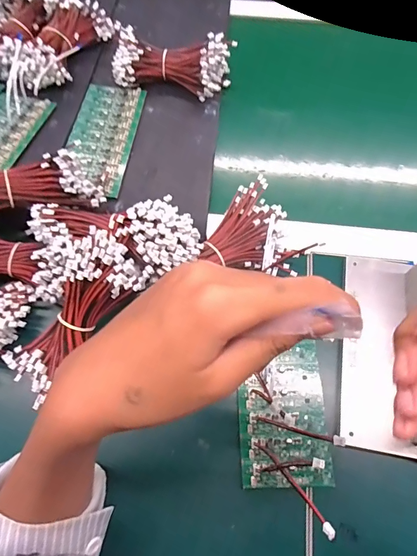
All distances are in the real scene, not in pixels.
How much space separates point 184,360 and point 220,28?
2.191ft

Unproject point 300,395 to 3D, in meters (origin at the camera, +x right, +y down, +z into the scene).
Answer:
(0.091, 0.117, 0.358)

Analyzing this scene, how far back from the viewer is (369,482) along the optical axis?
32.4 cm

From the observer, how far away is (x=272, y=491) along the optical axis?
329 mm

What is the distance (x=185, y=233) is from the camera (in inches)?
14.40

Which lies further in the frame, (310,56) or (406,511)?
(310,56)

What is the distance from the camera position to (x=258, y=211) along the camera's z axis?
0.399 meters

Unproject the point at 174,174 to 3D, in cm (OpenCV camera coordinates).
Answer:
(-4.4, -13.5, 46.9)

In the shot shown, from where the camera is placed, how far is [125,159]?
0.466 m

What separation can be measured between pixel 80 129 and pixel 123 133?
60 mm

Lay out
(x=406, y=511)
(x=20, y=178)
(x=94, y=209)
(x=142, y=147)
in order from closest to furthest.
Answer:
(x=406, y=511) → (x=20, y=178) → (x=94, y=209) → (x=142, y=147)

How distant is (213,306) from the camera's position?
13.9 cm

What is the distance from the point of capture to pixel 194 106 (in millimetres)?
522

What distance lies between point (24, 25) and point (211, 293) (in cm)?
58.9

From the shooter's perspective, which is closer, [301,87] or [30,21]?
[30,21]

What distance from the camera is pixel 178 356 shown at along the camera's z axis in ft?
0.473

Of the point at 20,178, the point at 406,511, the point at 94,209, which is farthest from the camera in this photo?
the point at 94,209

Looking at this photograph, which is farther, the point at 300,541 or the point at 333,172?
the point at 333,172

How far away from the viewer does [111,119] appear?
491 millimetres

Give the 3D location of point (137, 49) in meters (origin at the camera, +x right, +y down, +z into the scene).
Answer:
(-0.098, -0.316, 0.498)

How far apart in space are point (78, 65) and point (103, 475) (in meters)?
0.540

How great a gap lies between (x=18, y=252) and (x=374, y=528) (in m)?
0.429
